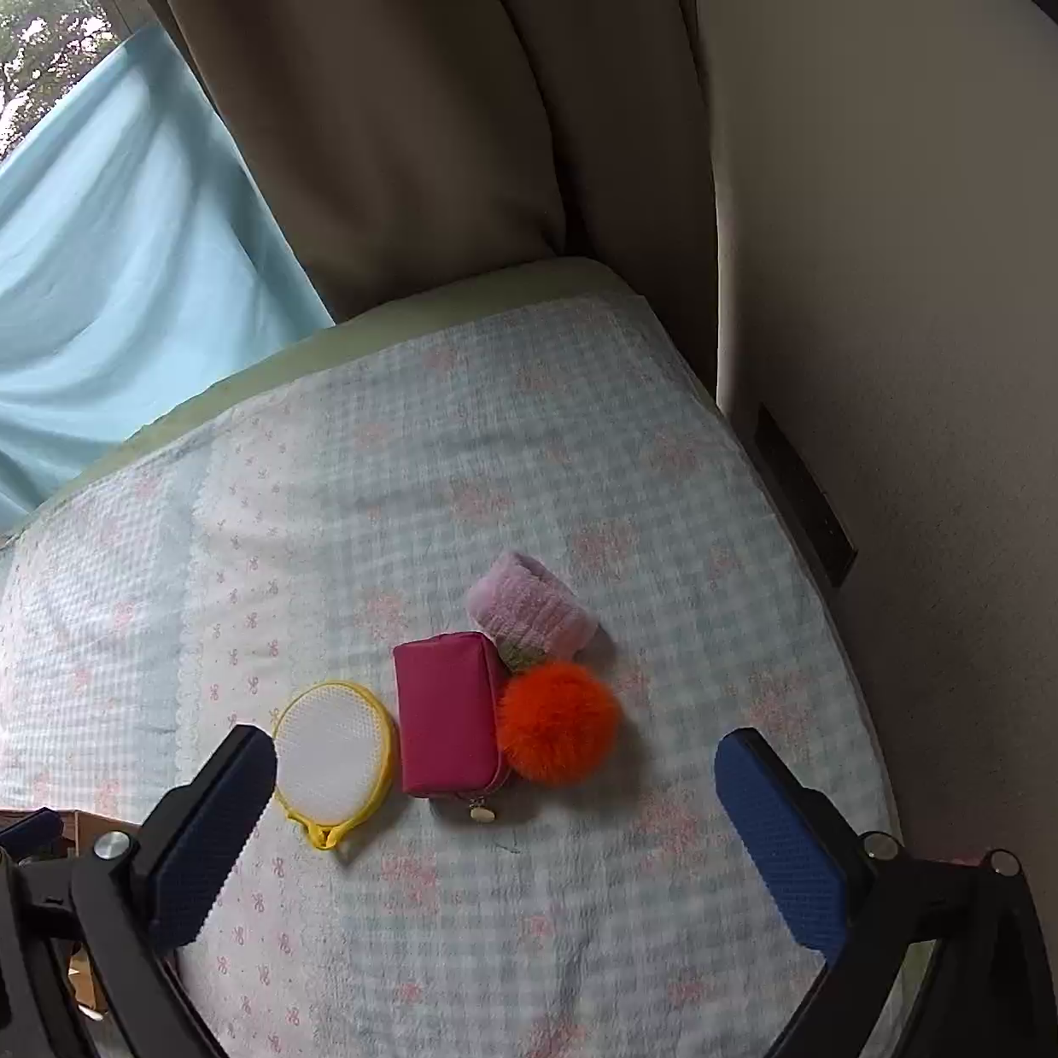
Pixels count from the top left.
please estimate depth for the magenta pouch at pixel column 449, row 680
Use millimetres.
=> 315 millimetres or so.
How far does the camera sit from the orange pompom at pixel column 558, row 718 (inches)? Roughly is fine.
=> Depth: 11 inches.
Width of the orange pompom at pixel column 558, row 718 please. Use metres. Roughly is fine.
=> I'd say 0.07 metres.
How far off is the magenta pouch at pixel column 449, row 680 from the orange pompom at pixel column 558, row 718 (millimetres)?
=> It comes to 75 millimetres.
